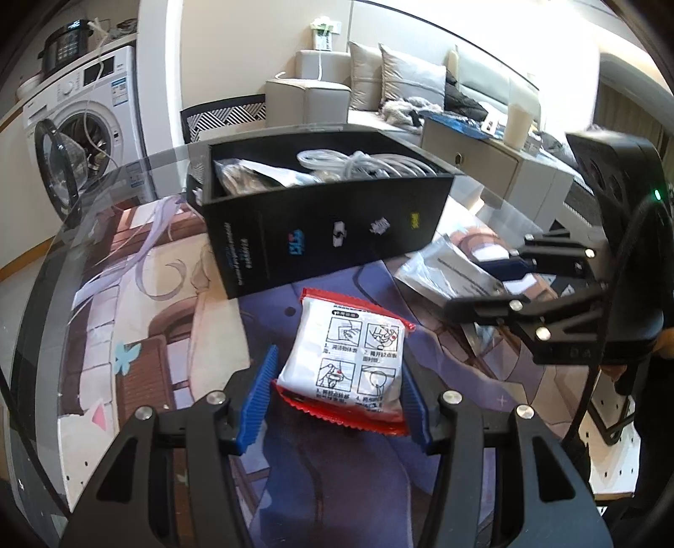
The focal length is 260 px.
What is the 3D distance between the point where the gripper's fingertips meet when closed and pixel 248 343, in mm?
54

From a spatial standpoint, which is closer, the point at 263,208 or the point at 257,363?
the point at 257,363

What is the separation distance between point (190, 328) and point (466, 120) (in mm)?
988

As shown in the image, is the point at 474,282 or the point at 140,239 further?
the point at 140,239

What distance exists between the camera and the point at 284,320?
6.30 inches

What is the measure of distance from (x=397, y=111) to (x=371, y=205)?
1151mm

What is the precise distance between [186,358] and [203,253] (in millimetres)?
98

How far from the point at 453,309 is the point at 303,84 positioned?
1036 mm

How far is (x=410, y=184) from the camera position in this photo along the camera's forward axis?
6.44 inches

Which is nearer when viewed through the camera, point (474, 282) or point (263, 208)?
point (263, 208)

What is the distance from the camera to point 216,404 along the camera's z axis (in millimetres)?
71

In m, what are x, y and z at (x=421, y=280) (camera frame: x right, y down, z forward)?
(0.058, 0.000, 0.167)

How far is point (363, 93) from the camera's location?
122.2 centimetres

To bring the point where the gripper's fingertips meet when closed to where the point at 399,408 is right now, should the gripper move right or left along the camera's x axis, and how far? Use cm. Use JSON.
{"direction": "right", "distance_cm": 2.7}

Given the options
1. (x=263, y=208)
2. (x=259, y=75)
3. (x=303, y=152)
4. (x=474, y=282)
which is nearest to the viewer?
(x=263, y=208)

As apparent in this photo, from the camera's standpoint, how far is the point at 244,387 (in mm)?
83

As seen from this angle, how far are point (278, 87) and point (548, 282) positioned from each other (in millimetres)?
1315

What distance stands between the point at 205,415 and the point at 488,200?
42.0 cm

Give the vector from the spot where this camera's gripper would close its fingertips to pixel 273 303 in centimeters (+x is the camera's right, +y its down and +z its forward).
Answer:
(-4.1, -1.9, 3.8)

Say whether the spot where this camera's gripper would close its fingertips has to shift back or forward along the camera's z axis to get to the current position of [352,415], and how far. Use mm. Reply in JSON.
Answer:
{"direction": "back", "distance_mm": 34}

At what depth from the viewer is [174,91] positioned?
0.816m

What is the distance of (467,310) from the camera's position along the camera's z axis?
0.482 ft

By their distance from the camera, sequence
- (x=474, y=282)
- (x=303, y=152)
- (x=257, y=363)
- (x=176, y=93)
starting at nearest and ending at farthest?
(x=257, y=363), (x=474, y=282), (x=303, y=152), (x=176, y=93)

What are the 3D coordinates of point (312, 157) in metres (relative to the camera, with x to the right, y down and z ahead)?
(-0.021, -0.111, 0.216)

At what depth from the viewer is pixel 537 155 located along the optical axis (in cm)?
60.0

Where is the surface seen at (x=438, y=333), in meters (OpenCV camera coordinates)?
(0.069, 0.036, 0.161)

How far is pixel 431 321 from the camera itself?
0.168 meters
